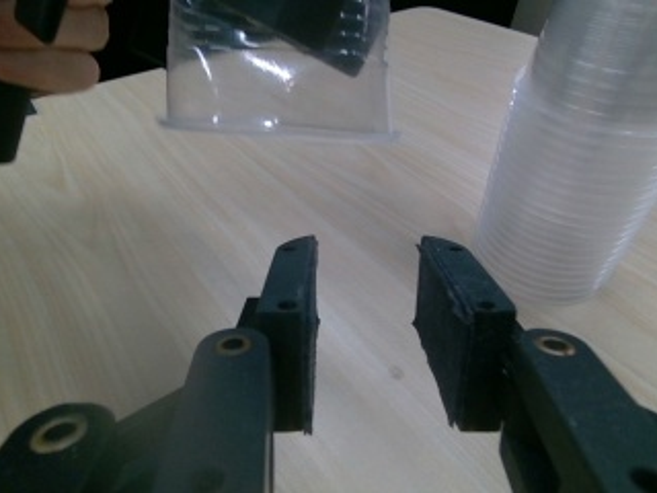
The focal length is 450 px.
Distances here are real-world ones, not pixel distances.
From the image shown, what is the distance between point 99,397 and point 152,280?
0.067 meters

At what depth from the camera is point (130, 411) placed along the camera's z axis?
17.9 centimetres

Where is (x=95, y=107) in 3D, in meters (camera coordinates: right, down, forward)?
(-0.204, -0.122, 0.389)

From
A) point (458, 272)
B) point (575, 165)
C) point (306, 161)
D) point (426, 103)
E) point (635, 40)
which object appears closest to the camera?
point (458, 272)

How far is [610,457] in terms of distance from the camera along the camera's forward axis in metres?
0.048

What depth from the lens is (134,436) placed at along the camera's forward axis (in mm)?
61

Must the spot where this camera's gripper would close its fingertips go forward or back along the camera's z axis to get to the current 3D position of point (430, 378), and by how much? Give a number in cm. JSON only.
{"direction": "forward", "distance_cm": 7.6}

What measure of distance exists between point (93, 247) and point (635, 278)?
29.5 centimetres

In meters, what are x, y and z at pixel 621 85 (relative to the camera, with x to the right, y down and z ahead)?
(0.102, -0.056, 0.154)

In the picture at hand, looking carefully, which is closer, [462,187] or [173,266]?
[173,266]

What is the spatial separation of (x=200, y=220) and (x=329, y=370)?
0.130 metres

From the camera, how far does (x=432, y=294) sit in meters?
0.094

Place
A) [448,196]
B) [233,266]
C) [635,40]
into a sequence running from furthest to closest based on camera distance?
[448,196], [233,266], [635,40]

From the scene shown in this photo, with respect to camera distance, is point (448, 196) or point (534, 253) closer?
point (534, 253)

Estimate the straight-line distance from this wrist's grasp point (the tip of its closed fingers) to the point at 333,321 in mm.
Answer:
104

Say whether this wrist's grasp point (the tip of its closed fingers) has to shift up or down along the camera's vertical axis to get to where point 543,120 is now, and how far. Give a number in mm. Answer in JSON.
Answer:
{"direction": "up", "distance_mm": 57}

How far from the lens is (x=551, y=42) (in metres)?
0.171

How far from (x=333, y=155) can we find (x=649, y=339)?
0.218 m

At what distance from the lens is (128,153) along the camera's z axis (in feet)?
1.086

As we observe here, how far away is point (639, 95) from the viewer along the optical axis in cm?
15.2

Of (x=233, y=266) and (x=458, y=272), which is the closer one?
(x=458, y=272)

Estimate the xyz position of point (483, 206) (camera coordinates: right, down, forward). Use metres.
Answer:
(0.080, -0.021, 0.229)

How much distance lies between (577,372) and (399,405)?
127mm

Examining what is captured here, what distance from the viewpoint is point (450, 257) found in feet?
0.307

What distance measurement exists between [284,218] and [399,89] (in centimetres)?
21.1

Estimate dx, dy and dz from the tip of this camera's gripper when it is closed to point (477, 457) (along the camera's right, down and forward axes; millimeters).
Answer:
(46, 72, 52)

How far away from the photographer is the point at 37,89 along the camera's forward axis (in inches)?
6.59
